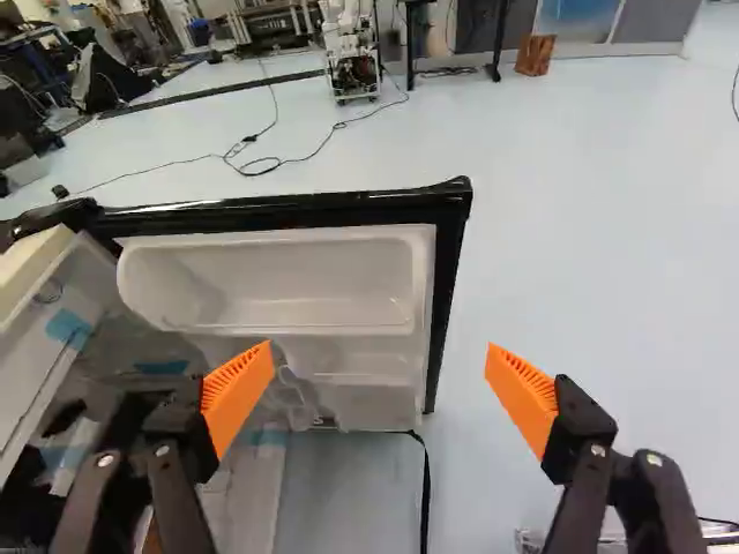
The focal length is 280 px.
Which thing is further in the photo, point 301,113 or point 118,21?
point 118,21

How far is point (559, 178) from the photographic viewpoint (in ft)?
5.301

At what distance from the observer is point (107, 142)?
2884mm

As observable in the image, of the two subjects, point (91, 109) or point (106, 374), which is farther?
point (91, 109)

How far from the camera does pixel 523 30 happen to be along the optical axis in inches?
114.14

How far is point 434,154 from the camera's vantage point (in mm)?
1959

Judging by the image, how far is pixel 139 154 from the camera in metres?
2.565

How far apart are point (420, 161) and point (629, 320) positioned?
4.929 feet

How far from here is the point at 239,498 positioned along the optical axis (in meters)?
0.753

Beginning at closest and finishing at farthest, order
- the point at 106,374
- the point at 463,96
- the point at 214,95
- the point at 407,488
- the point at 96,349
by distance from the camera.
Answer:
the point at 96,349 → the point at 106,374 → the point at 407,488 → the point at 463,96 → the point at 214,95

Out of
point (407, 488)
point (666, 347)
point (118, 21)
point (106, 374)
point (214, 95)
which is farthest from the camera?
point (118, 21)

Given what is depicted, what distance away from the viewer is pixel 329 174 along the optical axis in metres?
1.923

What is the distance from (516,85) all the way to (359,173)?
2021mm

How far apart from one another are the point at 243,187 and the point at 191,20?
6.124 metres

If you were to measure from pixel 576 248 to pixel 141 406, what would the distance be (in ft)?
5.438

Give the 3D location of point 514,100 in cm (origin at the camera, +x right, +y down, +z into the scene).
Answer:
(117.8, -165.9, 240.6)

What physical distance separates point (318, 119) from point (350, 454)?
281.1 centimetres

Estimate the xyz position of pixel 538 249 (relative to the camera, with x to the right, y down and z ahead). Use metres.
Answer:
(0.735, -0.181, 1.281)

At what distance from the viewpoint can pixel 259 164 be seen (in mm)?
2141

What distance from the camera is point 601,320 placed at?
3.363 ft

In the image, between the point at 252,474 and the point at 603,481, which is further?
the point at 252,474

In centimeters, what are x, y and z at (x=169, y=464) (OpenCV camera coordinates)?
(-7.6, 6.3, 9.7)

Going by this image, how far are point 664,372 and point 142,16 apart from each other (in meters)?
7.562
